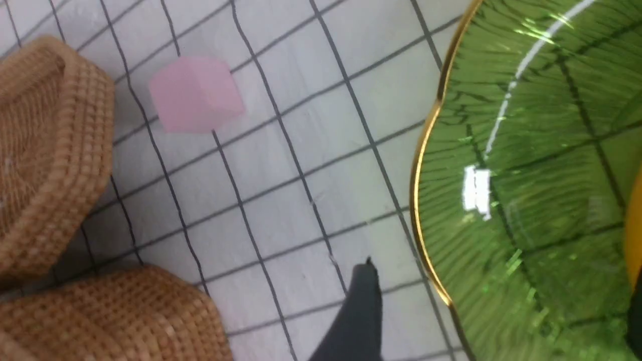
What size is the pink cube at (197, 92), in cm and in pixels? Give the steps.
Real span ≈ 5.0 cm
Opposite edges: (156, 109), (233, 79)
Span in pixels = sqrt((233 - 156)^2 + (109 - 79)^2) = 83 px
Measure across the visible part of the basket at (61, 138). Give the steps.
Real span ≈ 14.5 cm
Opposite edges: (57, 40), (57, 258)
Span in pixels = 258 - 40 = 218 px
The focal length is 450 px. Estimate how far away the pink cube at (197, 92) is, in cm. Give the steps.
Distance from the camera = focal length * real span / span in pixels = 450 * 5.0 / 83 = 27.1 cm
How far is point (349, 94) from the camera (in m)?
0.256
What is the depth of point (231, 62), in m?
0.289
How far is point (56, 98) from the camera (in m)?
0.329
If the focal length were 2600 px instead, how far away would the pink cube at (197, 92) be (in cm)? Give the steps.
Distance from the camera = focal length * real span / span in pixels = 2600 * 5.0 / 83 = 156.6 cm
